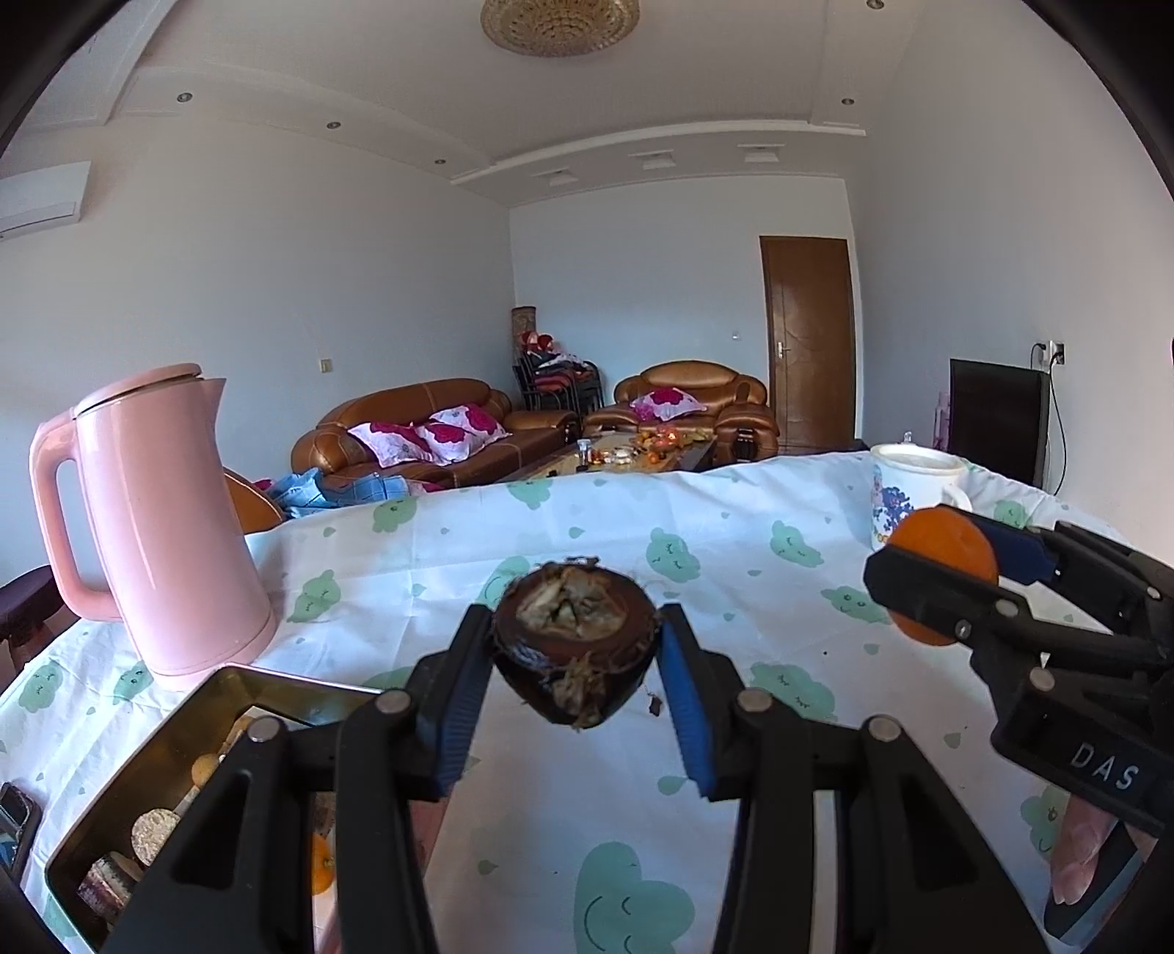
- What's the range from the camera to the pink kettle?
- 23.4 cm
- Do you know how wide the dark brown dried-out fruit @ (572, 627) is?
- 3.9 cm
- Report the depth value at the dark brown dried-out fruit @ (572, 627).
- 10.1 cm
